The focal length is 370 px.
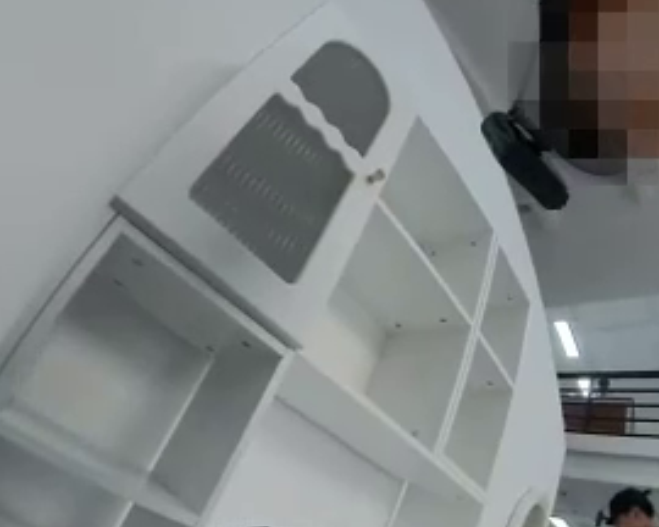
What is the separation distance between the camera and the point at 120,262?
1.394ft

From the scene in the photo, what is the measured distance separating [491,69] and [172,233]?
5212 millimetres

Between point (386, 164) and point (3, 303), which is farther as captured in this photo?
point (386, 164)

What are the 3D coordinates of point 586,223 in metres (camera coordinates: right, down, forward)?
(3.408, -0.661, 4.609)

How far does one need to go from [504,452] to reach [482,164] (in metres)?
1.26

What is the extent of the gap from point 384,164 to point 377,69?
0.769 ft

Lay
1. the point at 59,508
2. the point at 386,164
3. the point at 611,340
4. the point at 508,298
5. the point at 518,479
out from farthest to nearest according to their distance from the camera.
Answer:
the point at 611,340 > the point at 518,479 > the point at 508,298 > the point at 386,164 > the point at 59,508

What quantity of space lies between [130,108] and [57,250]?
0.30 meters

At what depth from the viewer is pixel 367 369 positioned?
893mm

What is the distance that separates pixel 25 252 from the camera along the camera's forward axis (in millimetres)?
450

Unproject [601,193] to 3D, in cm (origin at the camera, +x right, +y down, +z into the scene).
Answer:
(339.3, -100.0, 429.2)

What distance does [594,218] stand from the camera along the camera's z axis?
4519mm

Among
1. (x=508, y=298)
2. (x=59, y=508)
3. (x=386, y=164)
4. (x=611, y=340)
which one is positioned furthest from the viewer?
(x=611, y=340)

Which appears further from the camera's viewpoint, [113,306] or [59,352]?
[113,306]

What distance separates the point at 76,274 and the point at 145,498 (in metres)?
0.25

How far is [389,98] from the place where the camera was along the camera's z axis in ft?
2.46

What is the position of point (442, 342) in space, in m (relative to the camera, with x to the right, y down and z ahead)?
(0.264, 0.175, 0.828)

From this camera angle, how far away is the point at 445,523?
2.501 ft

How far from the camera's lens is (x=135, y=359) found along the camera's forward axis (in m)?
0.54

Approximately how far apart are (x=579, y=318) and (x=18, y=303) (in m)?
6.37

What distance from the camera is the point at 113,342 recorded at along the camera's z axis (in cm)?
52.0

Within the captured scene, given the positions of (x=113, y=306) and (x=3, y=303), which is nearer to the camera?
(x=3, y=303)

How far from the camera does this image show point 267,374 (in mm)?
456
